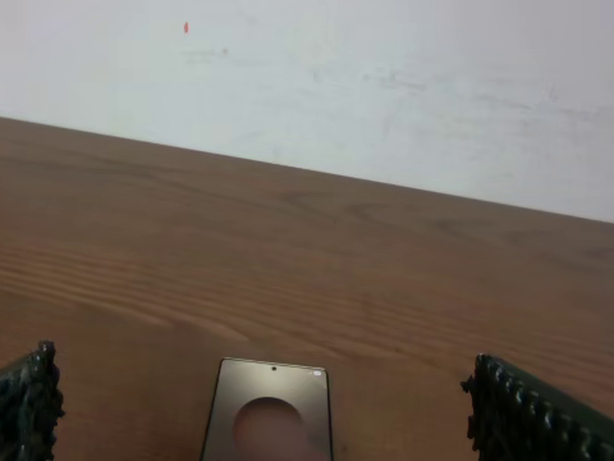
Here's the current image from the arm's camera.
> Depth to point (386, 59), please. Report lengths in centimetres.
54.3 centimetres.
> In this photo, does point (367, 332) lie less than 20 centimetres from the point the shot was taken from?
No.
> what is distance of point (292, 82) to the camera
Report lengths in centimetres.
55.9 centimetres.
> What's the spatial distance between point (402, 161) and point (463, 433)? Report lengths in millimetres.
403 millimetres.
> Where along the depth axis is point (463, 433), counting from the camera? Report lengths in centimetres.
28.6 centimetres.
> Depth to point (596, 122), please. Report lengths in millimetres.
581 millimetres.
